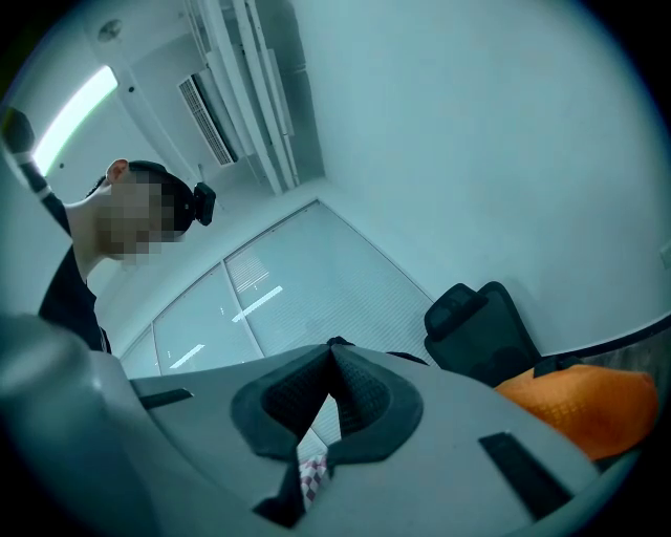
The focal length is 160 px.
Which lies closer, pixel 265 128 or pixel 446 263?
pixel 446 263

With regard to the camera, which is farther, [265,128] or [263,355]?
[265,128]

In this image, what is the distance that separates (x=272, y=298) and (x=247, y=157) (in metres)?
1.707

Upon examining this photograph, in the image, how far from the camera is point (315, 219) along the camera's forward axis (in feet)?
4.674

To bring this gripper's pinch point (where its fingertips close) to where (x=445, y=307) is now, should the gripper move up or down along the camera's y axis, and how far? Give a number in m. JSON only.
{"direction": "down", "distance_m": 0.168}

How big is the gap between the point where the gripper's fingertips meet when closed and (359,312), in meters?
0.930

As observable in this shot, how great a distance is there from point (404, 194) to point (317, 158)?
1.196 metres

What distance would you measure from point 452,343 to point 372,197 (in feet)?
3.793

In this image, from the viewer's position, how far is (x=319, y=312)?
100.9 centimetres

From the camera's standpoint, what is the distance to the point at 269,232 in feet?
4.589

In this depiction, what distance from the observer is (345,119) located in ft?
2.966

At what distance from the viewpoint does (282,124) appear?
1.100 meters

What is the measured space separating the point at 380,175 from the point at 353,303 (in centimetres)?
90.5

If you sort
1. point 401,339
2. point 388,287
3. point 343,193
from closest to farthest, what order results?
point 401,339, point 388,287, point 343,193

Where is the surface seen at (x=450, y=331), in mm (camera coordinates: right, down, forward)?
(620, 350, 700)

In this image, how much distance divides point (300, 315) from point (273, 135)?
5.124 feet

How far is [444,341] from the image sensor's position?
71.8cm

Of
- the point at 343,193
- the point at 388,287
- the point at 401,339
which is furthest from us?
the point at 343,193

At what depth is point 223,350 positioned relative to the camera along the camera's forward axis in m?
0.905

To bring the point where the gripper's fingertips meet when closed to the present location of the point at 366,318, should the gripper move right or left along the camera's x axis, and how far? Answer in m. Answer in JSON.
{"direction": "right", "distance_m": 0.212}

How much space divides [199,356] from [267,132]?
197.3 centimetres

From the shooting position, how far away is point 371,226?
129.1 centimetres

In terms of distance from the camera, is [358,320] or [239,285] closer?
[358,320]

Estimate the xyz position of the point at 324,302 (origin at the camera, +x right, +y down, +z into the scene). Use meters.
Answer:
(-0.065, 0.240, 1.038)

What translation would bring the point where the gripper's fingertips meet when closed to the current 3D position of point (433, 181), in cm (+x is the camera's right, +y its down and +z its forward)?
(52.9, -49.9, 58.8)

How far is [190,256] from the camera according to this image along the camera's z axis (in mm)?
1352

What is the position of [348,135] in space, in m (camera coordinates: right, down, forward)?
(0.110, -0.995, 1.000)
